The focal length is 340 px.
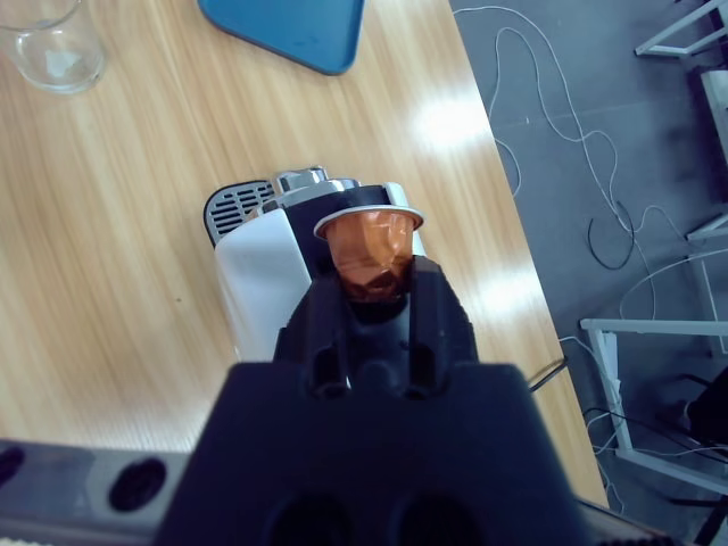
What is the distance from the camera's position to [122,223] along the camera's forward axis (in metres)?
0.29

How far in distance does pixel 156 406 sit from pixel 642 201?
2611 mm

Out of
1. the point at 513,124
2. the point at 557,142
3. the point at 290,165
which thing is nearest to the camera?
the point at 290,165

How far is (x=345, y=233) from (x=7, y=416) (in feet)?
1.07

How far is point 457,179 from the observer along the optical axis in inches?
17.84

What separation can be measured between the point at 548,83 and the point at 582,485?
1.95 metres

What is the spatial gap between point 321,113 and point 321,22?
11.0 centimetres

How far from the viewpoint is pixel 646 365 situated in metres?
1.87

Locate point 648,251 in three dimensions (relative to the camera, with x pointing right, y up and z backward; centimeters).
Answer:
(167.2, 22.1, -202.9)

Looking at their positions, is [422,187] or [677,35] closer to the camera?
[422,187]

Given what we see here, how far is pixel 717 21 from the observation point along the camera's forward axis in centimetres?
250.5

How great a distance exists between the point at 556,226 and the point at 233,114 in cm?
171.3

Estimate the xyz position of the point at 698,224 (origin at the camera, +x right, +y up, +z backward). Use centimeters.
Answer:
(230.2, 45.1, -233.1)

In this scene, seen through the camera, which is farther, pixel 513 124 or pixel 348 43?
pixel 513 124

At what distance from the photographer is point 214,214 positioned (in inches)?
11.86

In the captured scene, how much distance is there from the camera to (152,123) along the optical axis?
0.31 m

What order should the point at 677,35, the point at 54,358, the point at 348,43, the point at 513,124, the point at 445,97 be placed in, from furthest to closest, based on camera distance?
the point at 677,35
the point at 513,124
the point at 445,97
the point at 348,43
the point at 54,358

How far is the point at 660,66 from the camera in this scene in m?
2.30

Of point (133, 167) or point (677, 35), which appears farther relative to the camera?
point (677, 35)

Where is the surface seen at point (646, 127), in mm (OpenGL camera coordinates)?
(1770, 1039, -2145)

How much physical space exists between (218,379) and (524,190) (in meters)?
1.65

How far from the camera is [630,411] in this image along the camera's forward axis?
1782 mm

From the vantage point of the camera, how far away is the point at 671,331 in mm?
1277
